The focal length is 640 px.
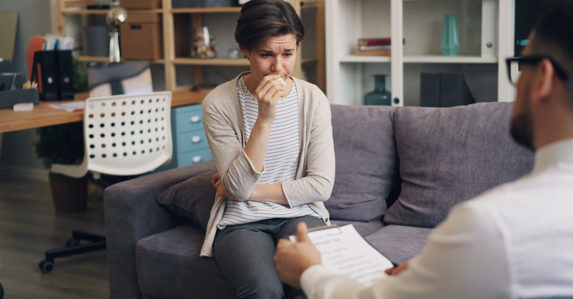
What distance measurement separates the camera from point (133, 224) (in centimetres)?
217

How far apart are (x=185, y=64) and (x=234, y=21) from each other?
442 millimetres

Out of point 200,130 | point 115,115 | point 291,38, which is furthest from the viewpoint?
point 200,130

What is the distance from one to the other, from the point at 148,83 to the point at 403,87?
56.8 inches

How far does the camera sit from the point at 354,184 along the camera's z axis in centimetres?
226

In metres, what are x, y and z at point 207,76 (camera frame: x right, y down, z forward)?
(-0.56, -0.52, 4.52)

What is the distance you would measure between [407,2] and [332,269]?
258 centimetres

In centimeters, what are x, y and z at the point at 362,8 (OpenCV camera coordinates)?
(45, -83, 375)

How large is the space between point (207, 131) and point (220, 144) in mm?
79

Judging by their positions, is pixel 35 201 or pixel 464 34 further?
pixel 35 201

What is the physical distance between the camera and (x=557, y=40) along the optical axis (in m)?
0.85

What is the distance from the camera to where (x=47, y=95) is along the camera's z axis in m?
3.52

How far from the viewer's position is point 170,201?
2.22 meters

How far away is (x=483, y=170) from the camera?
2.04 m

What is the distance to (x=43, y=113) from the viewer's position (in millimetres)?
3043

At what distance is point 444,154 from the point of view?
212 cm

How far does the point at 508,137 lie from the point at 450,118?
0.70 ft

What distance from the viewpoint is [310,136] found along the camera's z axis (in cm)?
198

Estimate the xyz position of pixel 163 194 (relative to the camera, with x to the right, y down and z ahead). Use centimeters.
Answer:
(-44, 16, 224)

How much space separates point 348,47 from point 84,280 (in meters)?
1.92

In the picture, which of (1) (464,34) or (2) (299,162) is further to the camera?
(1) (464,34)

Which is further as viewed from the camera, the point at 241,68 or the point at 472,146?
the point at 241,68

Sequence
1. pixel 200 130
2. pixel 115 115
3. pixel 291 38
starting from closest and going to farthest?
pixel 291 38 < pixel 115 115 < pixel 200 130
